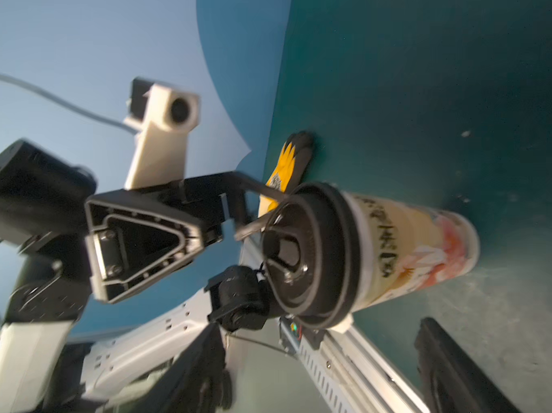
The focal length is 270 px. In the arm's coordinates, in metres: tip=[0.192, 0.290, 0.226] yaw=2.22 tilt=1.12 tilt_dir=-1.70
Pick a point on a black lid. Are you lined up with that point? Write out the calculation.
Black lid: at (309, 236)
Where the gripper would land if lowered vertically: (543, 298)
Offset right in the image ≈ -0.053 m
Offset up in the image ≈ 0.040 m
Image right, in the arm's axes = (cos(yaw), sin(yaw)) = (cos(2.22), sin(2.22)) = (-0.605, 0.797)
Image up, in the arm's axes = (-sin(yaw), cos(yaw)) = (-0.797, -0.605)
Move = offset right × image right + offset up × image up = -0.053 × (-0.605, 0.797) + 0.040 × (-0.797, -0.605) = (0.000, -0.066) m
New position = tip + move = (0.192, 0.290) + (0.000, -0.066) = (0.192, 0.224) m
Length of the move = √(0.000² + (-0.066)²) = 0.066 m
Lined up (within 0.02 m)? 0.066 ≥ 0.02, so no
